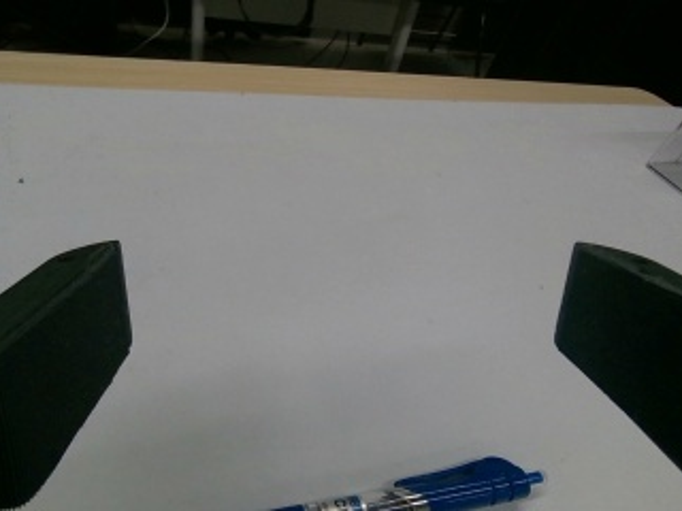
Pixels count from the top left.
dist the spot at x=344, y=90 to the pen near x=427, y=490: 14.8 inches
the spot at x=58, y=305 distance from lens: 2.6 inches
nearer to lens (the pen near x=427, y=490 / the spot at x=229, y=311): the pen near x=427, y=490
